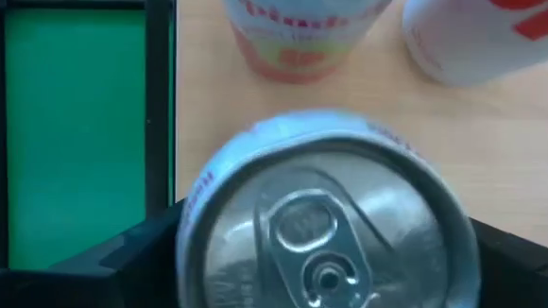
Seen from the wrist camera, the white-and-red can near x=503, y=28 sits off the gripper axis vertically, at 6.1 cm up.
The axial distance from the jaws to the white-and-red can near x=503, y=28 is 2.0 cm.
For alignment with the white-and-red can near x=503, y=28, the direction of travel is right.
